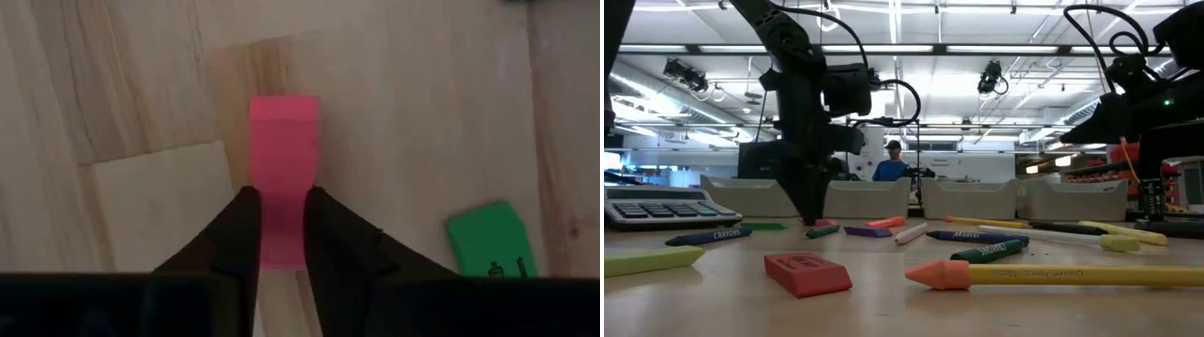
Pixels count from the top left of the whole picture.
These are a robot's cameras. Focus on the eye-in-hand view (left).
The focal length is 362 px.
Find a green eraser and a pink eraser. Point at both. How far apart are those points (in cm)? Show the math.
Green eraser: at (489, 238), depth ≈ 10.9 cm
Pink eraser: at (282, 152), depth ≈ 9.6 cm
Gap across the image ≈ 6.9 cm
Depth gap = 10.9 - 9.6 = 1.3 cm
Total distance = √(gap across the image² + depth gap²) = √(6.9² + 1.3²) = 7.0 cm
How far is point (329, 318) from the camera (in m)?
0.079
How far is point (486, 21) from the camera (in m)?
0.100
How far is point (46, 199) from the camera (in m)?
0.112
